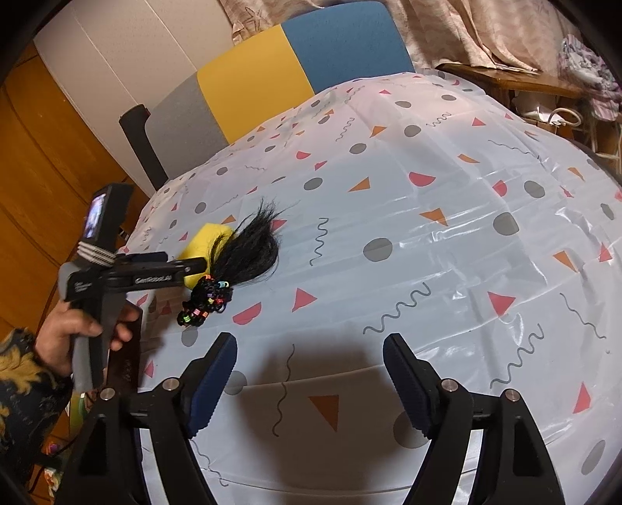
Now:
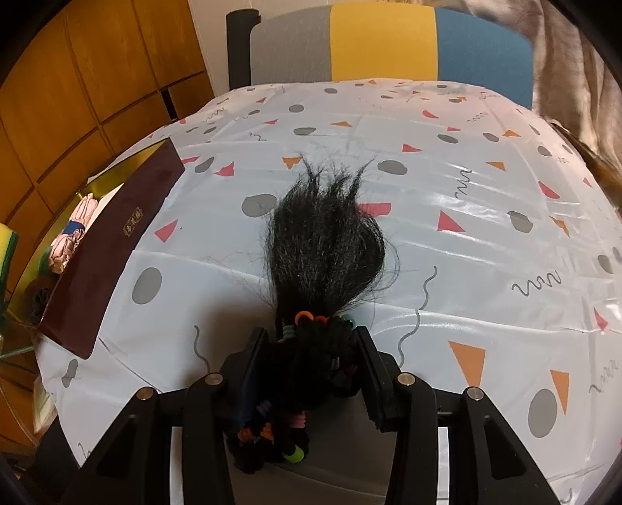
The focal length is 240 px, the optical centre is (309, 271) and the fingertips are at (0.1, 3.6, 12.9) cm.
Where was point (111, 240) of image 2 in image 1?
[120, 385]
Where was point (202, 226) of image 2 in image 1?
[167, 361]
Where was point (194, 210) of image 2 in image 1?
[159, 349]
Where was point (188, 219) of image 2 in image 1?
[158, 357]
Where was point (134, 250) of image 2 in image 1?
[137, 387]
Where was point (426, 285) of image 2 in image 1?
[288, 362]
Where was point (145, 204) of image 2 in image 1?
[129, 354]
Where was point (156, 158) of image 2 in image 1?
[120, 312]
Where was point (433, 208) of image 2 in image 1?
[291, 289]
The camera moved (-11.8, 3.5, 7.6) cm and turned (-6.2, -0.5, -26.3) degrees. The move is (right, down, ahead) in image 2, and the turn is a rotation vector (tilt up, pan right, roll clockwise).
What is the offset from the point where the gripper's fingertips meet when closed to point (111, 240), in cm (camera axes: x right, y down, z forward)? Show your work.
In image 1: (120, 385)
Lens distortion: too large to triangulate
Depth by eye ≈ 15.6 cm
Right of the camera ≈ -17.4 cm
Down from the camera ≈ -2.7 cm
Offset = (right, down, depth) - fingertips = (-17.4, -2.7, 15.6) - (0.1, 3.6, 12.9) = (-17.5, -6.3, 2.7) cm
Between the fingers? no
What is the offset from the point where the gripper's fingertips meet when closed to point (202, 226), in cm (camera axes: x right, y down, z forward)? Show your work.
In image 1: (167, 361)
Lens distortion: too large to triangulate
Depth by eye ≈ 18.8 cm
Right of the camera ≈ -9.1 cm
Down from the camera ≈ -3.8 cm
Offset = (right, down, depth) - fingertips = (-9.1, -3.8, 18.8) - (0.1, 3.6, 12.9) = (-9.2, -7.4, 5.9) cm
Between the fingers? no
